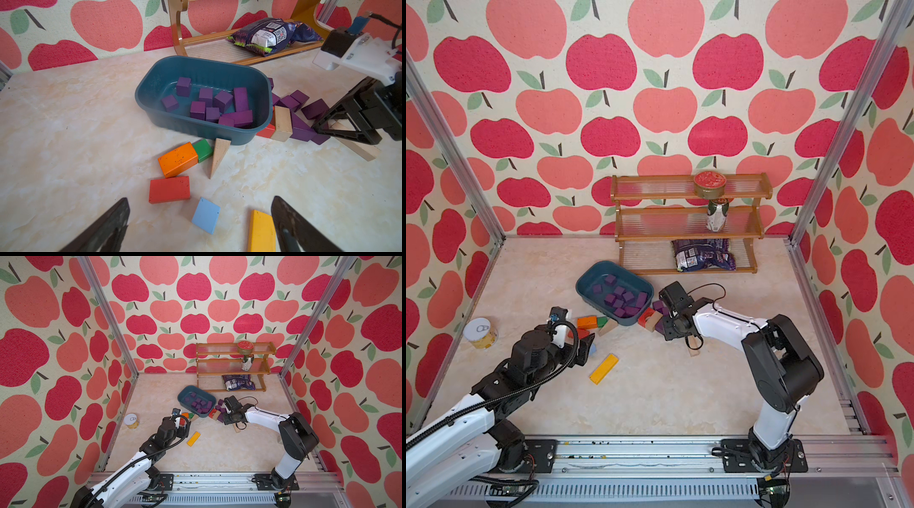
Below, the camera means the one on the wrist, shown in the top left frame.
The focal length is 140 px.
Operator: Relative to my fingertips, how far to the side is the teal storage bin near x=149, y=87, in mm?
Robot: Left by 102 millimetres.
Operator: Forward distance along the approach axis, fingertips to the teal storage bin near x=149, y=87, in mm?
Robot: 234 millimetres.
